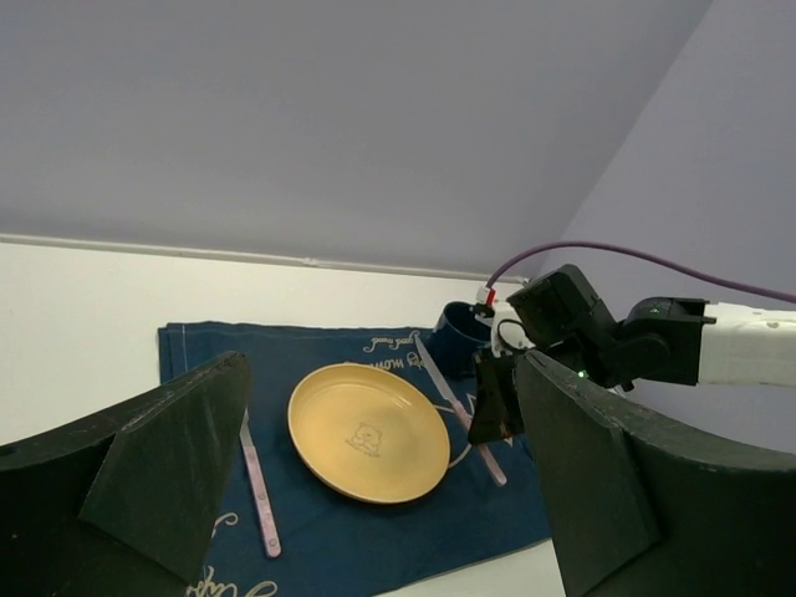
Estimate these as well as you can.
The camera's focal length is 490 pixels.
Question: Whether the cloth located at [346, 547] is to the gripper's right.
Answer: no

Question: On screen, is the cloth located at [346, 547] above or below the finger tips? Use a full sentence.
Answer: In the image, the cloth located at [346, 547] is below the finger tips.

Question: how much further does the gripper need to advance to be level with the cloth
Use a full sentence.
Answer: Only counting the approach direction, the cloth is forward of the fingertip plane by 3 centimeters.

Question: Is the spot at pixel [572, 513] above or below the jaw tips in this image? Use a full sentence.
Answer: In the image, the spot at pixel [572, 513] is below the jaw tips.

